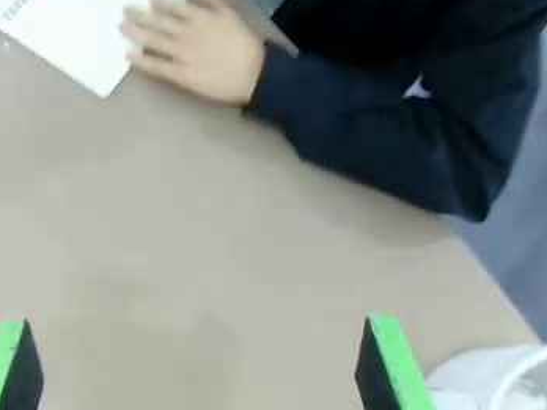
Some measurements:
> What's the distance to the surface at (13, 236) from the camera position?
Around 48 centimeters.
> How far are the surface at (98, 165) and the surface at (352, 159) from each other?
Close to 24 centimeters.
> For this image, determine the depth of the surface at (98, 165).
About 51 centimeters from the camera.
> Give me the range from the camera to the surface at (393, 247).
Looks like 56 centimeters.
